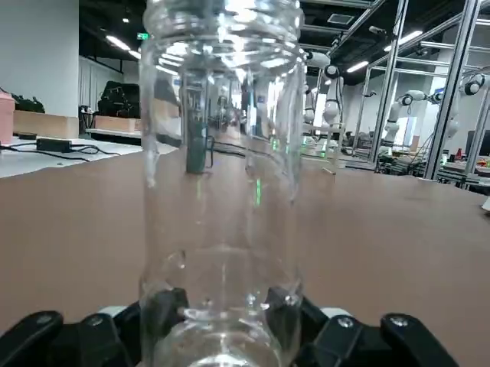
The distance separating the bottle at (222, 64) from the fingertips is 11 centimetres.
